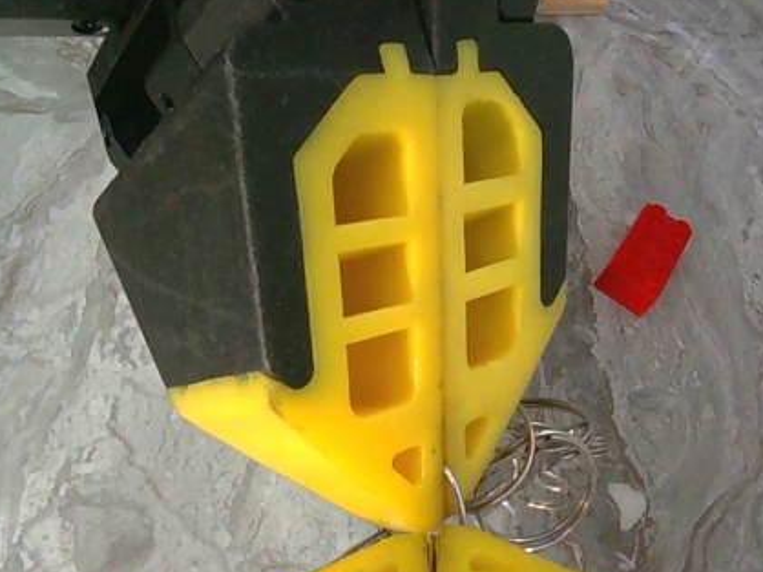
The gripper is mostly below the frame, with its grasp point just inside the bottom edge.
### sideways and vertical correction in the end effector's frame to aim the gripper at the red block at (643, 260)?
Shift 11.9 cm right and 7.4 cm down.

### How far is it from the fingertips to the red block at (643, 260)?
Close to 32.1 cm.

